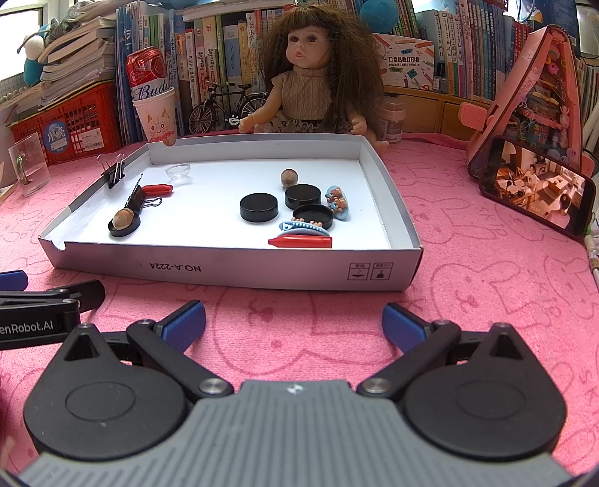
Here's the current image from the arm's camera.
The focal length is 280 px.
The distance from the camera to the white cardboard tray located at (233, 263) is 6.4 inches.
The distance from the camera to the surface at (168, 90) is 15.2 inches.
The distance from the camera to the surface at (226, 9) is 14.1 inches.
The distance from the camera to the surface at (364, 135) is 13.8 inches.
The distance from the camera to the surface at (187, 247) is 6.2 inches.
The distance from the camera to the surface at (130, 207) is 9.6 inches.
